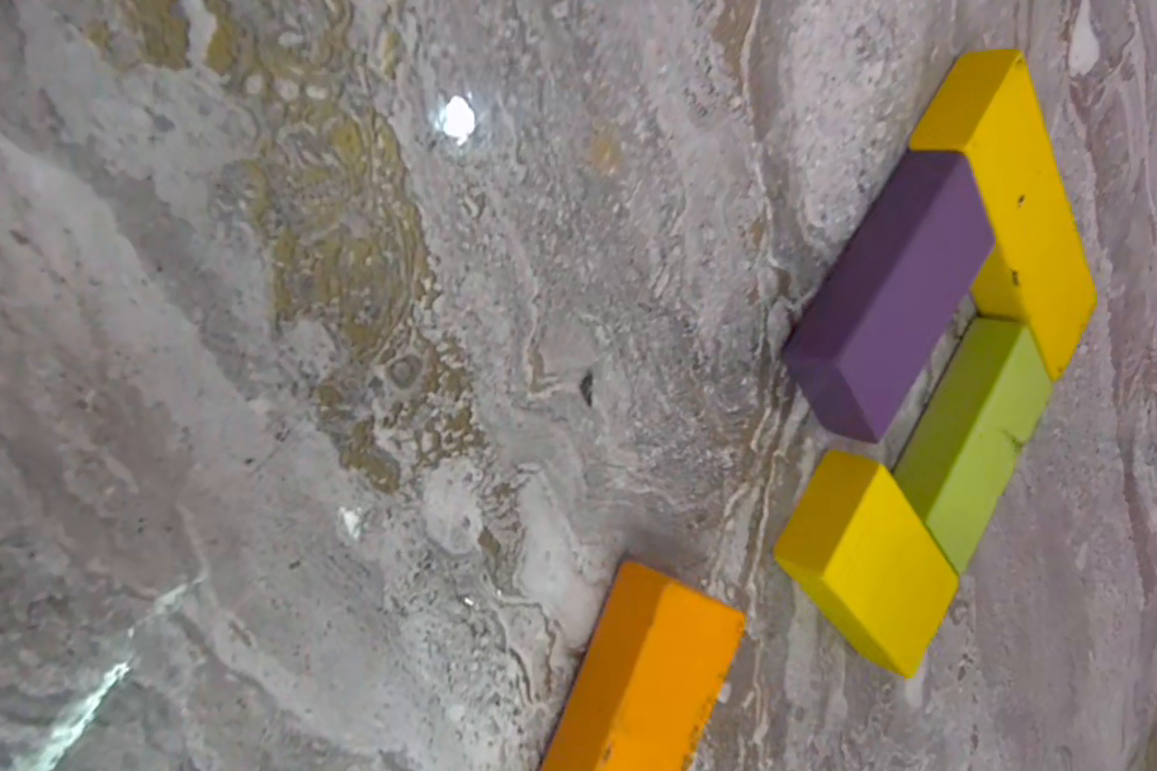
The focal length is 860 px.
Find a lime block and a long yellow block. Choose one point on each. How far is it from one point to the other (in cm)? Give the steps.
Lime block: at (973, 435), depth ≈ 22.4 cm
Long yellow block: at (1015, 195), depth ≈ 21.3 cm
Difference across the image ≈ 5.7 cm
Depth difference = 22.4 − 21.3 = 1.1 cm
Total distance = √(difference across the image² + depth difference²) = √(5.7² + 1.1²) = 5.8 cm
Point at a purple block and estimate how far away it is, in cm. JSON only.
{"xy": [891, 294], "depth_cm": 18.9}
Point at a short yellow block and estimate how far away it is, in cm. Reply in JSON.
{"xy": [870, 559], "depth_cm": 20.6}
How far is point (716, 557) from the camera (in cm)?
19.5
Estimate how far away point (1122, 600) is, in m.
0.355
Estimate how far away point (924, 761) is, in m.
0.277
